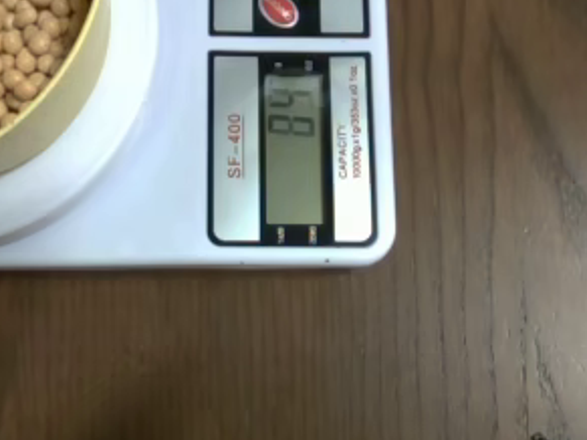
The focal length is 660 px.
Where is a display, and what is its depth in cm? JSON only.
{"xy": [295, 91], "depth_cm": 22.1}
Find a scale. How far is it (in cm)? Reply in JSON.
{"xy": [214, 166], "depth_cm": 21.6}
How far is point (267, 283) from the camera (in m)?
0.23
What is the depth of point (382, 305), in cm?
21.9
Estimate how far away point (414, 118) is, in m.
0.23
